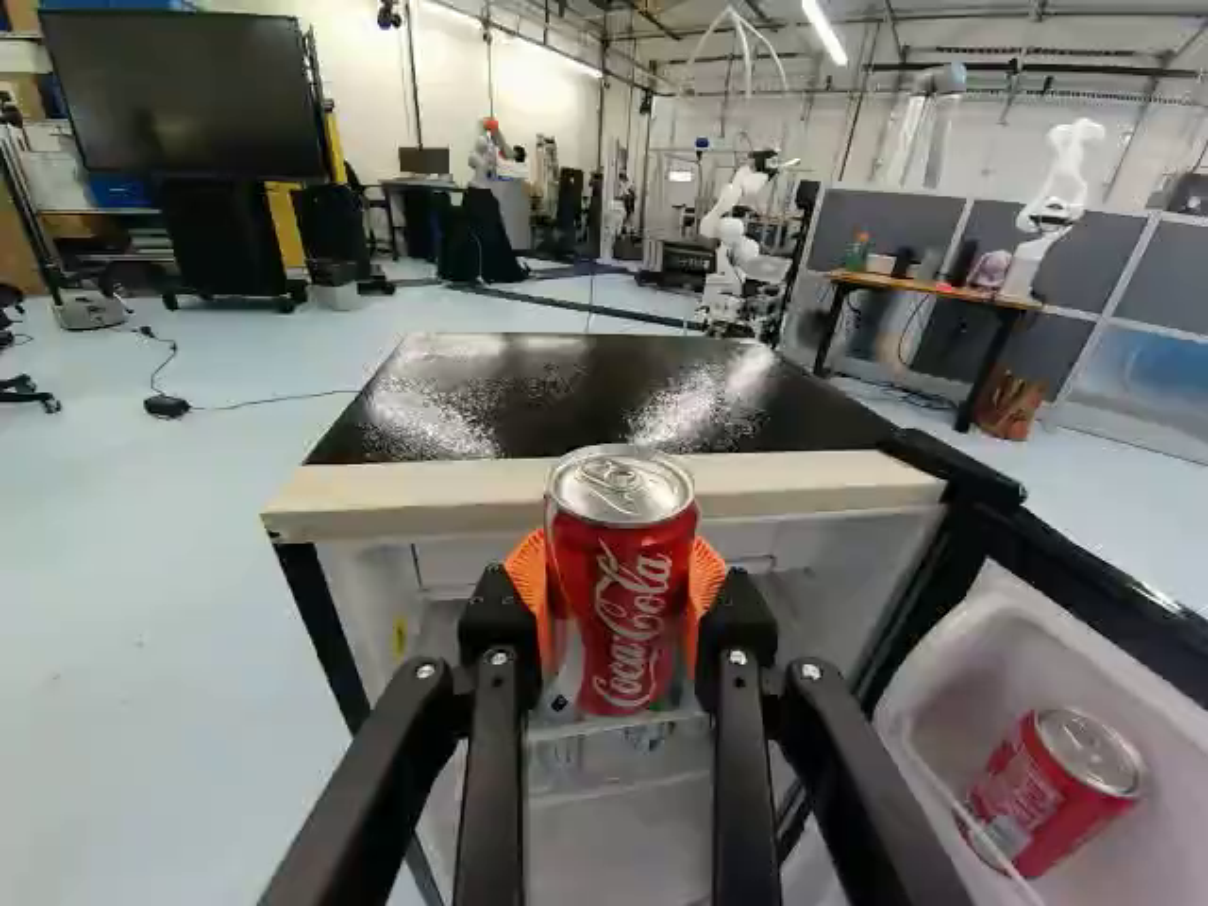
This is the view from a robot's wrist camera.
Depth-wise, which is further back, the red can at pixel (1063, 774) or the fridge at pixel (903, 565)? the fridge
